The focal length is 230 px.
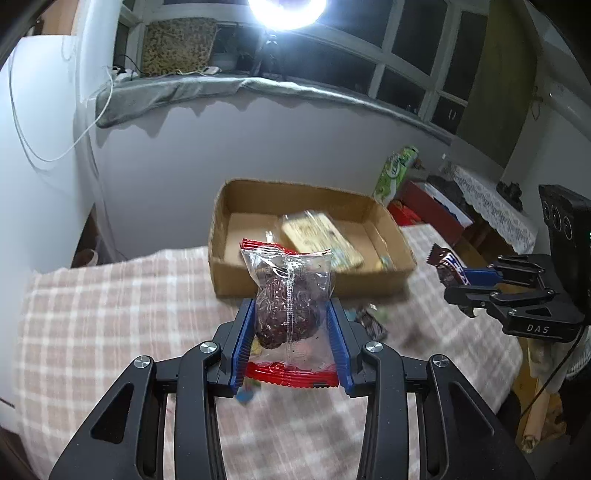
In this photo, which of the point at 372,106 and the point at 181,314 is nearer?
the point at 181,314

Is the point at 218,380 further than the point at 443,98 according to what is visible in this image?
No

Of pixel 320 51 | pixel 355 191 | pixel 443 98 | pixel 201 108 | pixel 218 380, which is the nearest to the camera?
pixel 218 380

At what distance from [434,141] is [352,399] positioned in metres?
1.180

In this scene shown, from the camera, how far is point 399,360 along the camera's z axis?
0.220ft

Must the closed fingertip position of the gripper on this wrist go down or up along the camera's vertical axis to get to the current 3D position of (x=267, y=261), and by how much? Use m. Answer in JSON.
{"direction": "up", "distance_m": 0.026}

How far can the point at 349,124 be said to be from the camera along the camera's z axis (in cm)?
69.1

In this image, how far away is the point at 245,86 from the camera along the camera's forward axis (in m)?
0.481

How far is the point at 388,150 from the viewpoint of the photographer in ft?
2.744

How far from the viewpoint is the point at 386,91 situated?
1.383m

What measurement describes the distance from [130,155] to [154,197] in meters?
0.161

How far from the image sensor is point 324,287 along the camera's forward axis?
11.5cm

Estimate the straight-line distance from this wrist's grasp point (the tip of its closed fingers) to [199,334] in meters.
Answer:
0.141

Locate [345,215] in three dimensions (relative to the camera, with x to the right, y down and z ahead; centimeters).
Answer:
(9.7, -5.4, 39.3)

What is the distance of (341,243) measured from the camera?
303mm

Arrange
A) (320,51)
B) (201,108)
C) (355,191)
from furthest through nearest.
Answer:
(320,51)
(355,191)
(201,108)

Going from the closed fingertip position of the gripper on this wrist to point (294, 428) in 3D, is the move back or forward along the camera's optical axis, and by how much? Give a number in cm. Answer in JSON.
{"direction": "forward", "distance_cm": 3.1}

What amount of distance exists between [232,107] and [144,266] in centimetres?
48.4

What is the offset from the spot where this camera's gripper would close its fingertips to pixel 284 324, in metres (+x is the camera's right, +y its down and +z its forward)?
(-0.003, 0.001, -0.033)

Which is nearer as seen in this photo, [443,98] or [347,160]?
[347,160]

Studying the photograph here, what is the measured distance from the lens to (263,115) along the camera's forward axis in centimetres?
57.0

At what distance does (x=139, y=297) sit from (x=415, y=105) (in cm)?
231.0

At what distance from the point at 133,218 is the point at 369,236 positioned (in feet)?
2.265

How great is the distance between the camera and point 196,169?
60.2cm

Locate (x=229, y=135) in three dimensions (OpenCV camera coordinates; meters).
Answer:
(-0.175, -0.311, 0.574)

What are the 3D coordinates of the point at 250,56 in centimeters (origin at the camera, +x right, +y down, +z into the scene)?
(-20.5, -95.4, 84.2)

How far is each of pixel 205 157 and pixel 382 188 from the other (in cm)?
74.1
